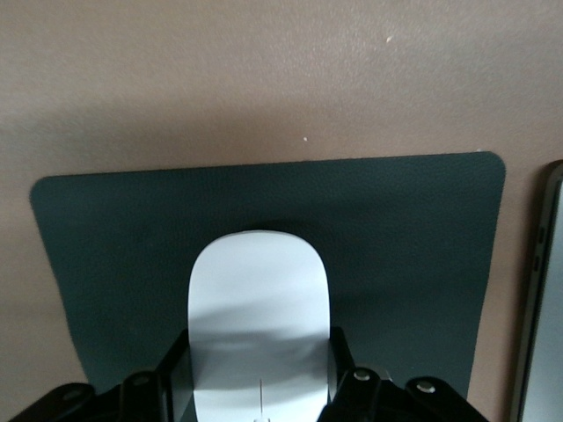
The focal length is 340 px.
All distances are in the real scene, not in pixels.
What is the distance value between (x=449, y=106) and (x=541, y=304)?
112mm

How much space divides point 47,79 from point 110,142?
0.03m

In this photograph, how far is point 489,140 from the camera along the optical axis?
0.488 feet

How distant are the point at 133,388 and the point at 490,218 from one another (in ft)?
0.54

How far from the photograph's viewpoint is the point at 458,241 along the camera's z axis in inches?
6.47

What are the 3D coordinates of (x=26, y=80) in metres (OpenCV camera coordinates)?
(-0.100, -0.052, 0.132)

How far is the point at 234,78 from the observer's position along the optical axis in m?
0.14

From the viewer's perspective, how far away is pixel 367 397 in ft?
0.33

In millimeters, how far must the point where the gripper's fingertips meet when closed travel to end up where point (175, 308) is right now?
47

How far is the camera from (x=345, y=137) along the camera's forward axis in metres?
0.14

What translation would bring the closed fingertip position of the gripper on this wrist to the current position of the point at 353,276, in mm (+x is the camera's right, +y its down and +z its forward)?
(44, -32, 3)

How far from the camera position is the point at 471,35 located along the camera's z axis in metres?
0.13

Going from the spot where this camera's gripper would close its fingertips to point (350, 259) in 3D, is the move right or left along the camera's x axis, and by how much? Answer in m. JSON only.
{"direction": "right", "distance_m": 0.042}

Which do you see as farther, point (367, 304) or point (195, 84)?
point (367, 304)

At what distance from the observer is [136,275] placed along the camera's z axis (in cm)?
16.2

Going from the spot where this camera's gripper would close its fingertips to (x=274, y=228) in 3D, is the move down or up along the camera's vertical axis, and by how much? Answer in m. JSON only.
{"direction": "up", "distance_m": 0.056}

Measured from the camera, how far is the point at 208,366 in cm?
14.5

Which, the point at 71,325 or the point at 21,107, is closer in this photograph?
the point at 21,107

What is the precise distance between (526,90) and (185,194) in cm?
15.2

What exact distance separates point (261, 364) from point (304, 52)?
0.13 m

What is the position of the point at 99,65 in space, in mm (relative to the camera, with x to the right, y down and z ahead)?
(-72, -58, 131)

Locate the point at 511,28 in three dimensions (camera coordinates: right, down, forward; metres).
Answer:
(0.090, -0.074, 0.134)

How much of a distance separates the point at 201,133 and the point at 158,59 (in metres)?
0.03

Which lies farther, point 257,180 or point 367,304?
point 367,304

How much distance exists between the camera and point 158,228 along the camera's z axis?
155 millimetres
